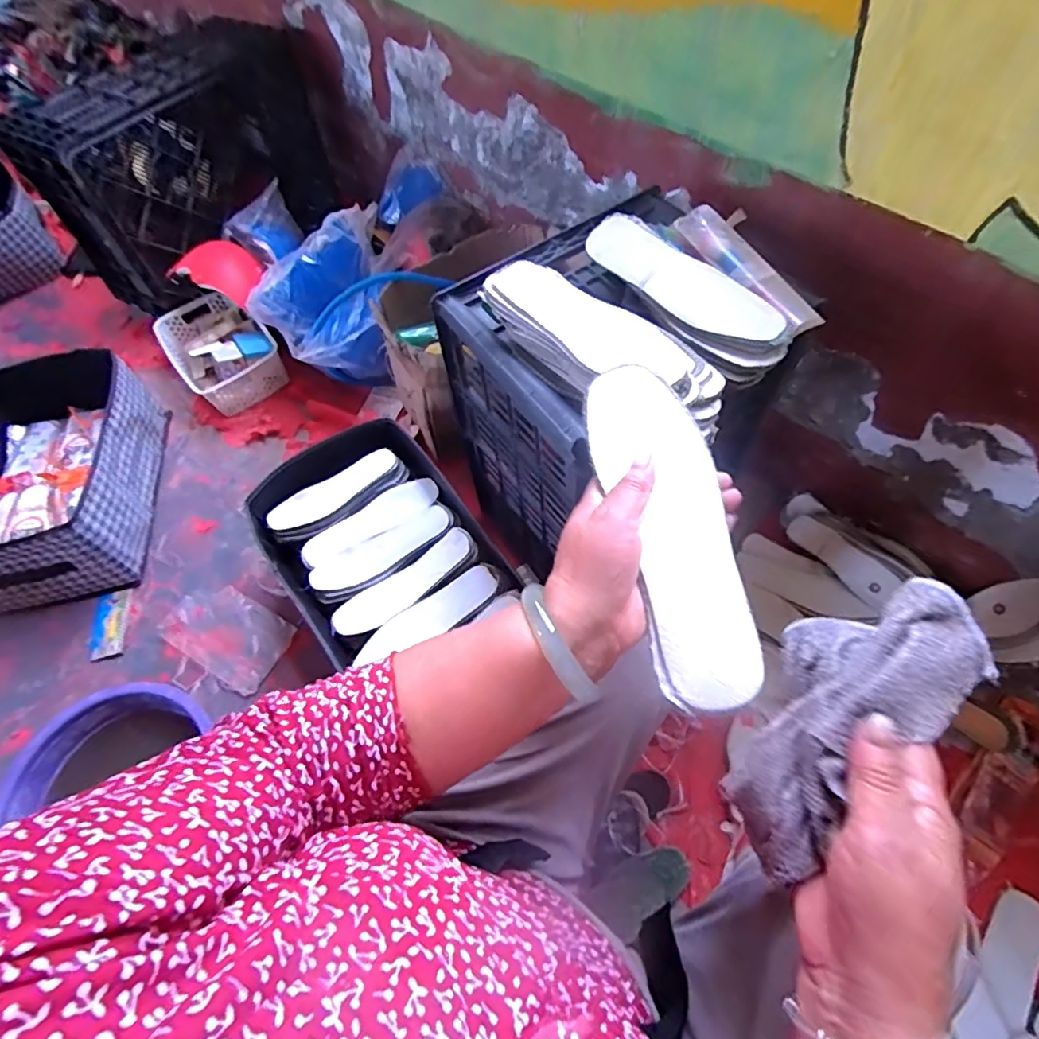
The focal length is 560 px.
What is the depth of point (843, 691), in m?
0.264
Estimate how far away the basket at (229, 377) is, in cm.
124.4
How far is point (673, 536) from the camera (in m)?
0.335
